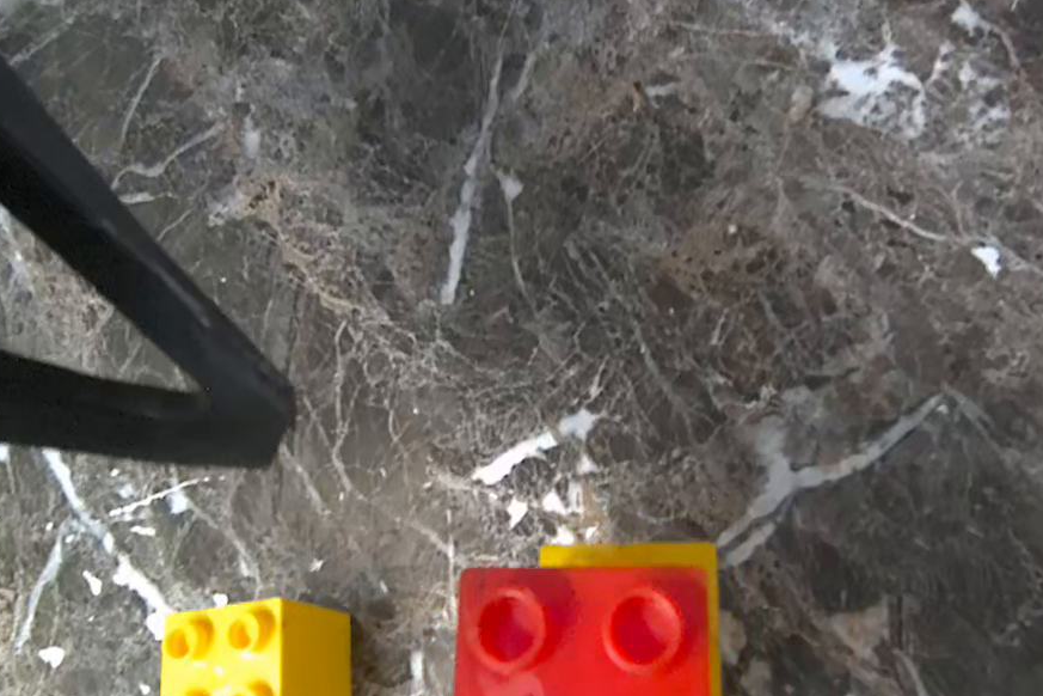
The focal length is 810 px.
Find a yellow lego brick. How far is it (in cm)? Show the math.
Location: (253, 660)
Endpoints: (160, 685), (350, 663)
Size in pixels = sqrt((350 - 160)^2 + (685 - 663)^2) = 191 px
Actual size ≈ 4.6 cm
Depth = focal length * actual size / size in pixels = 810 * 4.6 / 191 = 19.5 cm
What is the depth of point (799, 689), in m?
0.203
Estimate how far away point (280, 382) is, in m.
0.134
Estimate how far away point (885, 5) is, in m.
0.248
